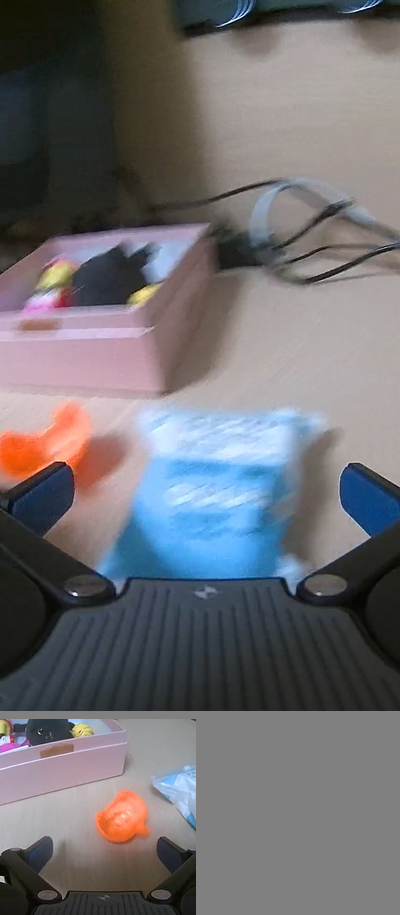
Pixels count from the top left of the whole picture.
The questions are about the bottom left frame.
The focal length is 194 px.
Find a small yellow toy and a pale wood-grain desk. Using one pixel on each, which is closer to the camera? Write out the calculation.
Small yellow toy: pixel (83, 731), depth ≈ 27.9 cm
Pale wood-grain desk: pixel (26, 826), depth ≈ 19.5 cm
Compare the depths: 19.5 < 27.9
Closer: pale wood-grain desk
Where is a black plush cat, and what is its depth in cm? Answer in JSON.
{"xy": [48, 727], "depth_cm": 25.2}
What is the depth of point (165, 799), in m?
0.24
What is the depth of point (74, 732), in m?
0.28
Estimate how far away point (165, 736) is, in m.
0.38
